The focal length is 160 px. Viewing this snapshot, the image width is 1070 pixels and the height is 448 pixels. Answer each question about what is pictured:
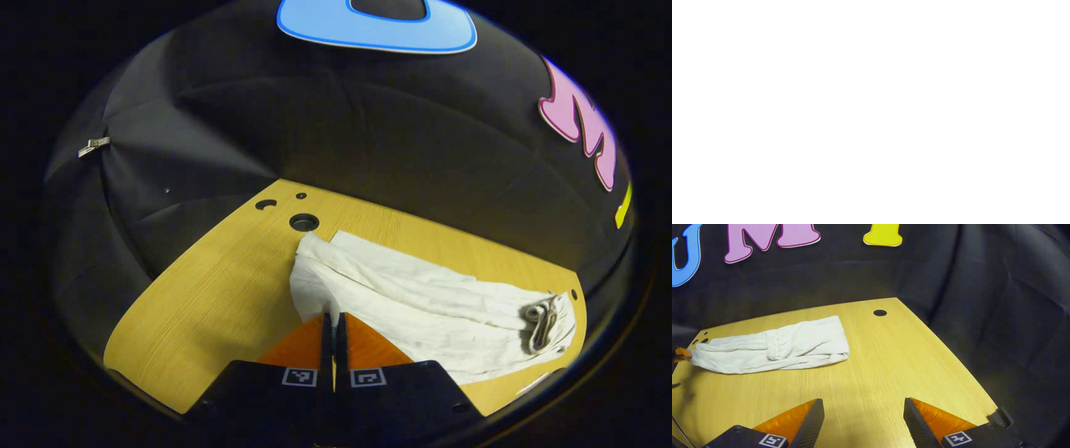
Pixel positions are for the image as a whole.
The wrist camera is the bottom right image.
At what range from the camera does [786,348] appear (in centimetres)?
42.9

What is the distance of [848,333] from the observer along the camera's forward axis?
1.796 feet

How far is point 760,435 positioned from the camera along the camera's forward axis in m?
0.06

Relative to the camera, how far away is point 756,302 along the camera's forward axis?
0.53 metres

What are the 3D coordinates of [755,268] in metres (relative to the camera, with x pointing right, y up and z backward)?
(-0.421, 0.284, -0.418)

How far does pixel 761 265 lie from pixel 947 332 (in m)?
0.94

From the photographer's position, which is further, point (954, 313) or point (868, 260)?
point (954, 313)

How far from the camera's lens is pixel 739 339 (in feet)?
1.51

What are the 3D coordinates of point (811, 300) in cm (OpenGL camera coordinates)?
(-25.7, 17.5, -63.9)

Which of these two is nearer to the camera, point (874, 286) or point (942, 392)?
point (942, 392)

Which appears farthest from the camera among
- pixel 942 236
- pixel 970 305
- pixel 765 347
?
pixel 970 305

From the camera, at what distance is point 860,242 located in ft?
1.62

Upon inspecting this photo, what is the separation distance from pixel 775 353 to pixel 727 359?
0.23m

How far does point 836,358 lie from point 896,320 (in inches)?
12.08

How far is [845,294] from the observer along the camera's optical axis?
67.4cm

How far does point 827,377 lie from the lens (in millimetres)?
392

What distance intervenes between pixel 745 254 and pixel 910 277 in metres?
0.72
